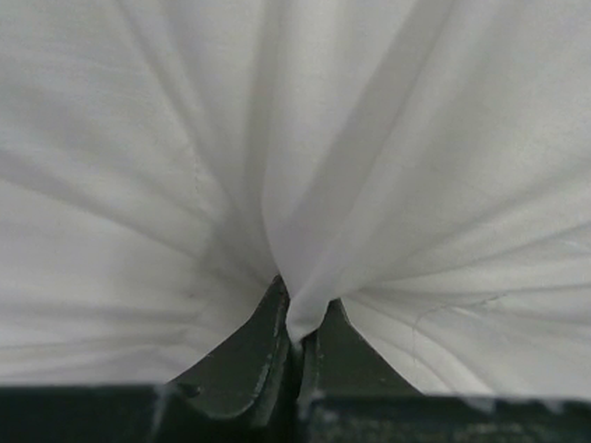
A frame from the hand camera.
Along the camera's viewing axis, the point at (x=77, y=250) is 18.2 centimetres out.
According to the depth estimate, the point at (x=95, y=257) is 18.3 centimetres from the camera.
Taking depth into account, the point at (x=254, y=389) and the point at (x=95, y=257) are 12.3 centimetres apart.
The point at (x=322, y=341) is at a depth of 9.5 centimetres.
